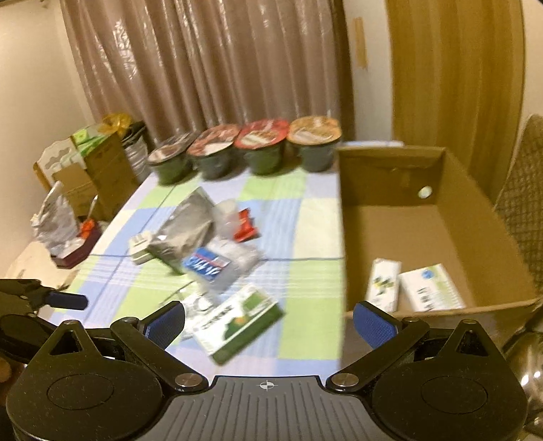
So how far away from us is the surface at 111,238 in this picture (centimetres)?
Answer:
That's 55.0 centimeters.
Of the surface at 457,171 and the surface at 218,426, which one is farther from the camera?
Answer:
That would be the surface at 457,171.
Which has more distance from the camera: the surface at 244,251 or the surface at 335,190?
Answer:
I'd go with the surface at 335,190.
Is the surface at 369,281 less than 80 centimeters out from the lens?
Answer:
yes
